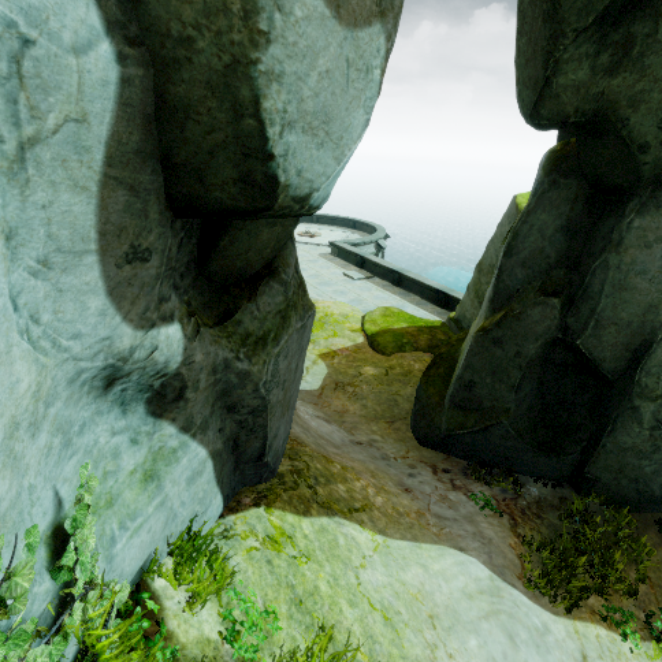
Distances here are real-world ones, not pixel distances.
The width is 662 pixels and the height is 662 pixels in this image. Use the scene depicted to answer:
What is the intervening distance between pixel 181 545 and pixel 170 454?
0.82m

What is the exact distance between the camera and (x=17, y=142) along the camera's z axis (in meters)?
1.98

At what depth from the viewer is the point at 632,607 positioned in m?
6.99

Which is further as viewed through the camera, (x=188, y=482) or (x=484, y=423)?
(x=484, y=423)

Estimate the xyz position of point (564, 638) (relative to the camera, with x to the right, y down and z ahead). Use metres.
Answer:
(3.23, 4.20, 6.11)

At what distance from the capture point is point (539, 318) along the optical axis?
781cm

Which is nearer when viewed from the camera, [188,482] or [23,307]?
[23,307]

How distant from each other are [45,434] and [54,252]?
109cm

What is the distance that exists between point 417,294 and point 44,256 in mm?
20682

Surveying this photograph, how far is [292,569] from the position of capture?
4.72m

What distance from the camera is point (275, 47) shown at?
2296 mm

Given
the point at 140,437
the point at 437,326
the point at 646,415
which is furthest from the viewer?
the point at 437,326

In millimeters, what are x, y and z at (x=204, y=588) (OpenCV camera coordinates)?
(-1009, 2078, 3792)

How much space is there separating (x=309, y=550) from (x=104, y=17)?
5023 mm

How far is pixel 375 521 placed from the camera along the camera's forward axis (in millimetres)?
6371

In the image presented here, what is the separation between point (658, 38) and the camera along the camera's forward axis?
210 inches

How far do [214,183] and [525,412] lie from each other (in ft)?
25.9

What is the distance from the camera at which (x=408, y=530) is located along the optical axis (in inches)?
264

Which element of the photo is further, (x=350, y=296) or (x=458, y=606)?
(x=350, y=296)

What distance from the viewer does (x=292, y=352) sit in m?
5.12

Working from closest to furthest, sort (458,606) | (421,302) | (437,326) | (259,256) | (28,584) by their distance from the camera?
(28,584)
(259,256)
(458,606)
(437,326)
(421,302)

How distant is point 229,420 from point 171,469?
855 millimetres

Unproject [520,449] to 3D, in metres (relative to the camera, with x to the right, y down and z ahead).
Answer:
(3.86, 2.37, 8.79)
